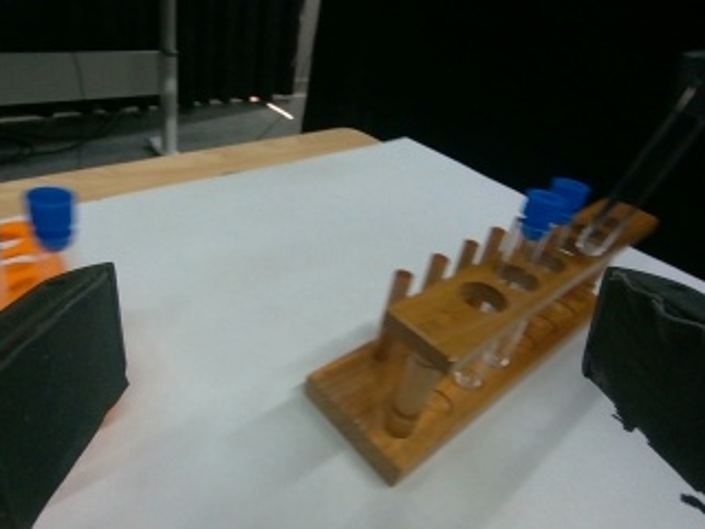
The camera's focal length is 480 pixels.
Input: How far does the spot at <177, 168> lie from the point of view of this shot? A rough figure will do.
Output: 0.48 m
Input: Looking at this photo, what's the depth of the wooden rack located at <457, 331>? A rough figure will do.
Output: 0.19 m
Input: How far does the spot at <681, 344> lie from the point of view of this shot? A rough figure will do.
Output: 0.07 m
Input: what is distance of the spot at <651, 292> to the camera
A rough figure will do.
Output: 0.08 m
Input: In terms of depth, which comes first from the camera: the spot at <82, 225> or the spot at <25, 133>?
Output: the spot at <82, 225>
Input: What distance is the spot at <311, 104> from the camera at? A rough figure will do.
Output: 1.54 m
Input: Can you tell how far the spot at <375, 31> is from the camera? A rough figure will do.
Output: 1.35 m
